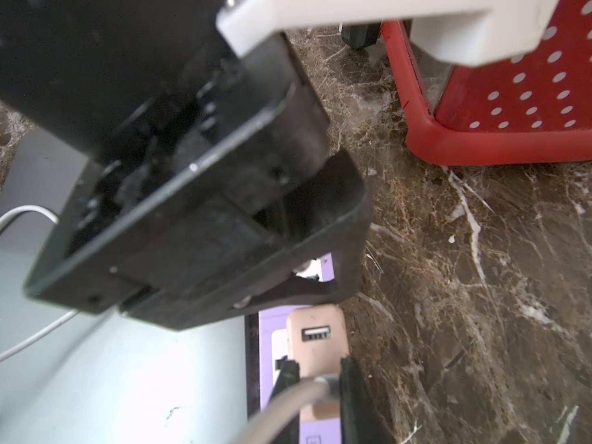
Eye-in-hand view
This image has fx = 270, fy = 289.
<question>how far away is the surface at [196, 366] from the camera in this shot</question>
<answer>The depth is 174 millimeters.</answer>
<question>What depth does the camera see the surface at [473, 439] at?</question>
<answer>148 millimeters, roughly.</answer>
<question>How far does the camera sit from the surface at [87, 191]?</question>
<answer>67 millimeters or so.</answer>
